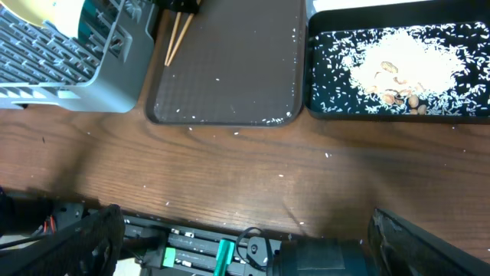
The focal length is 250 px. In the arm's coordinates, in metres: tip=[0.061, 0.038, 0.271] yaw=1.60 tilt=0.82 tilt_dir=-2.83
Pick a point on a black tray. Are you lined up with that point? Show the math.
Black tray: at (228, 84)
Going straight down, the gripper lands at: (300, 229)
Error right in the picture ≈ -0.111 m
Error up in the picture ≈ 0.247 m
Picture right, in the arm's axes = (cos(yaw), sin(yaw)) = (cos(1.60), sin(1.60)) = (-0.029, 1.000)
Picture up, in the arm's axes = (-sin(yaw), cos(yaw)) = (-1.000, -0.029)
Move = error right × picture right + error up × picture up = -0.111 × (-0.029, 1.000) + 0.247 × (-1.000, -0.029) = (-0.244, -0.118) m
Goal = tip + move = (0.061, 0.038) + (-0.244, -0.118) = (-0.183, -0.080) m
Length of the move = √((-0.244)² + (-0.118)²) = 0.271 m
Lined up (within 0.02 m)? 0.271 ≥ 0.02, so no
